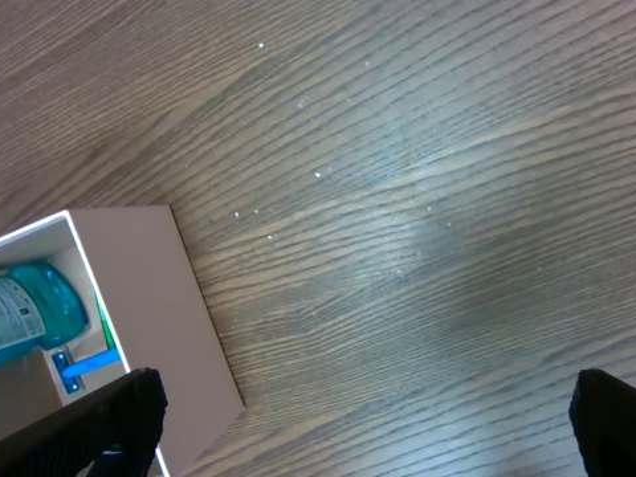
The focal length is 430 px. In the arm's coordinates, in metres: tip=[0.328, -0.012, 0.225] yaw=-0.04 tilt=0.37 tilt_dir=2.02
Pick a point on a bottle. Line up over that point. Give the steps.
Bottle: pixel (13, 312)
Spot straight below the gripper: (419, 250)
Gap right in the picture ≈ -0.313 m
Gap up in the picture ≈ -0.051 m
Picture right, in the arm's axes = (cos(yaw), sin(yaw)) = (cos(-0.04), sin(-0.04)) = (0.999, -0.040)
Picture up, in the arm's axes = (-sin(yaw), cos(yaw)) = (0.040, 0.999)
Move = gap right * picture right + gap up * picture up = -0.313 * (0.999, -0.040) + (-0.051) * (0.040, 0.999) = (-0.315, -0.038) m
Goal = tip + move = (0.328, -0.012) + (-0.315, -0.038) = (0.013, -0.050) m
Distance to move = sqrt((-0.315)^2 + (-0.038)^2) = 0.317 m
Lined up before the move (within 0.02 m)? 0.317 >= 0.02, so no
